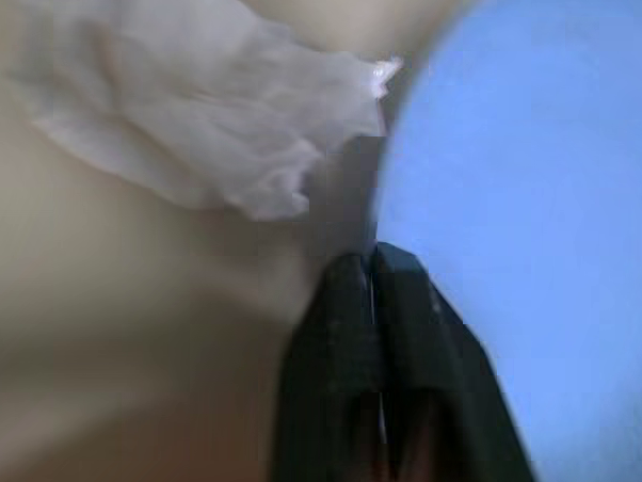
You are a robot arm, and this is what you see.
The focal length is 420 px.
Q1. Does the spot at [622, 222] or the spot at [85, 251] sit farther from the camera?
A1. spot at [622, 222]

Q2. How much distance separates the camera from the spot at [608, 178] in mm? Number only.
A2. 141

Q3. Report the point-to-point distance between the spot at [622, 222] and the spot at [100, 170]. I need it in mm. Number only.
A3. 161

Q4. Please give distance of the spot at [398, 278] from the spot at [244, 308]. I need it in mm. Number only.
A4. 46

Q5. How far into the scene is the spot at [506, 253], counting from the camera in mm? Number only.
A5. 123

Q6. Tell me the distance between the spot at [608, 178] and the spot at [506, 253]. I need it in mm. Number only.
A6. 53

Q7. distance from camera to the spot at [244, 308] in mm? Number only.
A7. 106

